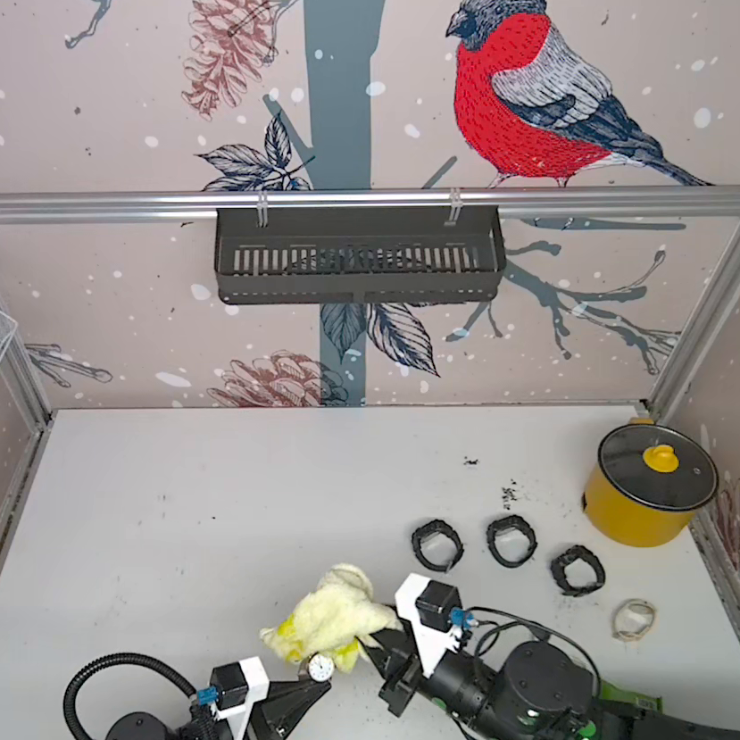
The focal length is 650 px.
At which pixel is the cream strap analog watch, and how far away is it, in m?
(631, 618), 0.959 m
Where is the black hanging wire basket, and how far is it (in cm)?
(341, 253), 107.9 cm
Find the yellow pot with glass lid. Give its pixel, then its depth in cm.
(648, 478), 97.5 cm
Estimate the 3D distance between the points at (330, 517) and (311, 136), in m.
0.572
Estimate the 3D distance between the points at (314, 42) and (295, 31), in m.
0.028
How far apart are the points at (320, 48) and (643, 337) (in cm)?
73.6
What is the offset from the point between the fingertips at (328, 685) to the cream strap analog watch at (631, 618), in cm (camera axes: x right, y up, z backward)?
45.4, 0.6, -27.4
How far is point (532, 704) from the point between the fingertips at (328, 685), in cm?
24.9
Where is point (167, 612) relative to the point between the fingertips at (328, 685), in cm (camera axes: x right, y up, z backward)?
-23.5, 1.1, -28.7
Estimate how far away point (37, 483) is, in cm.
113.4
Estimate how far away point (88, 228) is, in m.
1.001
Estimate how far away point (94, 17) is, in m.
0.795
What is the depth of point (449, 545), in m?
1.037
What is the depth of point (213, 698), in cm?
58.8
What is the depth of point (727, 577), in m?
1.059
